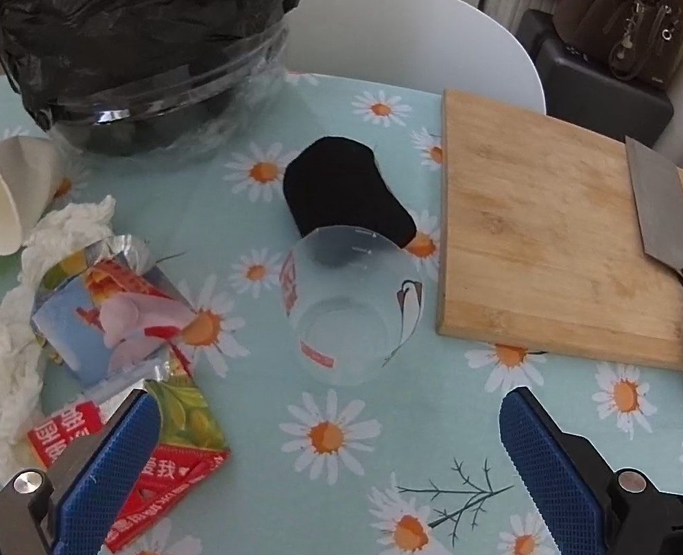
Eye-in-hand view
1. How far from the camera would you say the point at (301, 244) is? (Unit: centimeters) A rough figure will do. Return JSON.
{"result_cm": 20}
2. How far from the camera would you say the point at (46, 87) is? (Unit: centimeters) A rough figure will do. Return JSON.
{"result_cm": 19}
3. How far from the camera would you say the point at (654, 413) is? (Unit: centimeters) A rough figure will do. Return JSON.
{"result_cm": 24}
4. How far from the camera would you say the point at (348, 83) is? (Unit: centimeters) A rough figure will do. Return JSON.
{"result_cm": 39}
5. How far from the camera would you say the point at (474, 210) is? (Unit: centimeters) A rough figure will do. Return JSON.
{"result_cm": 30}
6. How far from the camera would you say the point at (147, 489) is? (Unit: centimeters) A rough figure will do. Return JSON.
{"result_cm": 19}
